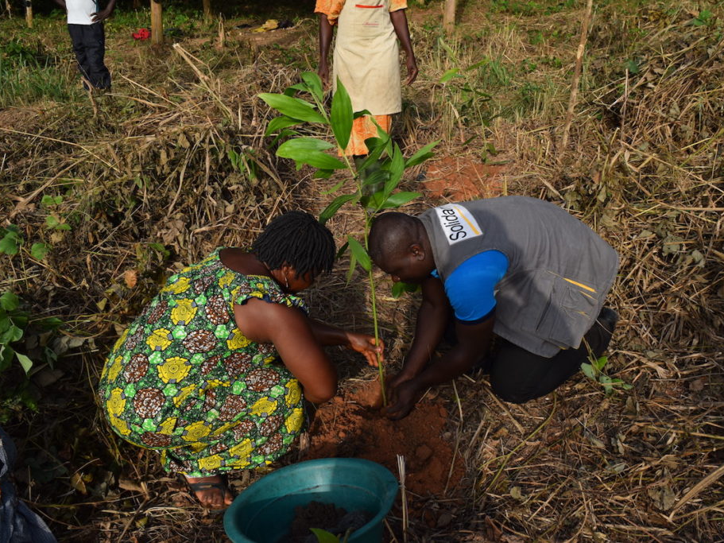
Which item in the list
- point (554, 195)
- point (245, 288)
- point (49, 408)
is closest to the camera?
point (245, 288)

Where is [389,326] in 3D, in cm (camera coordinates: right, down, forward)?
(13, 26, 275)

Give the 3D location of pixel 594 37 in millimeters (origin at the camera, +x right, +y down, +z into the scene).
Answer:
(2027, -2033, 5100)

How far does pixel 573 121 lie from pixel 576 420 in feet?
6.90

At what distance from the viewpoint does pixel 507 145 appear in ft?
12.4

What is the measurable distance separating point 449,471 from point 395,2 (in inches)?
97.5

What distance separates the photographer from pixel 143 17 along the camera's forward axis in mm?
8620

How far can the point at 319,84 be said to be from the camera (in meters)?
1.81

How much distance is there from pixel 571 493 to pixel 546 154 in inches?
81.9

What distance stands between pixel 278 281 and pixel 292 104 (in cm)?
56

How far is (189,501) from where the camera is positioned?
7.17 feet

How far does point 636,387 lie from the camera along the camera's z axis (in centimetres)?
235

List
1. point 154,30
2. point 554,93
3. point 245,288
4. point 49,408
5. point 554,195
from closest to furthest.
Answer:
point 245,288 < point 49,408 < point 554,195 < point 554,93 < point 154,30

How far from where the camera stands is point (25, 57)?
543 centimetres

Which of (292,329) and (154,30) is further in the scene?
(154,30)

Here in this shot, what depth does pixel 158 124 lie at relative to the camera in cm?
337

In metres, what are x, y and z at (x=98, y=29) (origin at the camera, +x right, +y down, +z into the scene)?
(-2.14, -1.97, 4.87)

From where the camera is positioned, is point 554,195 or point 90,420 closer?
point 90,420

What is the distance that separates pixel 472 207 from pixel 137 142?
2023mm

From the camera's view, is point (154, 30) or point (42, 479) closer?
point (42, 479)

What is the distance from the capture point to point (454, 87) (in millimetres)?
4228

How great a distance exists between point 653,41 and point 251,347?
3.24 meters

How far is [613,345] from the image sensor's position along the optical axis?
254cm
